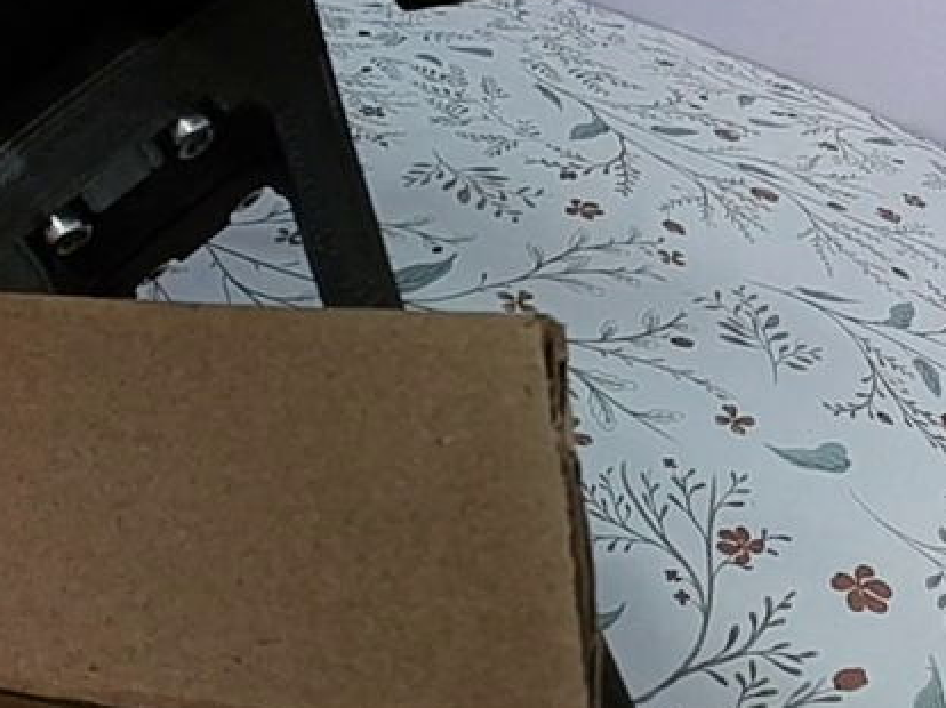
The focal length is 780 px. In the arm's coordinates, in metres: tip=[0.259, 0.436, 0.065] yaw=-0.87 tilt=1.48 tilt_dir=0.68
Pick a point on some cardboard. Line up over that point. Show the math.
Cardboard: at (124, 549)
Spot straight below the gripper: (535, 642)
Offset right in the picture ≈ -0.041 m
Offset up in the picture ≈ -0.016 m, ignoring height (the point only appears above the landing spot because of the viewpoint)
Picture right, in the arm's axes = (cos(yaw), sin(yaw)) = (cos(-0.87), sin(-0.87)) = (0.645, -0.764)
Picture up, in the arm's axes = (-sin(yaw), cos(yaw)) = (0.764, 0.645)
Move = offset right * picture right + offset up * picture up = -0.041 * (0.645, -0.764) + (-0.016) * (0.764, 0.645) = (-0.039, 0.021) m
Target = tip + move = (0.259, 0.436) + (-0.039, 0.021) = (0.220, 0.457) m
Length of the move = sqrt((-0.039)^2 + 0.021^2) = 0.044 m
Lined up before the move (within 0.02 m)? 0.044 >= 0.02, so no
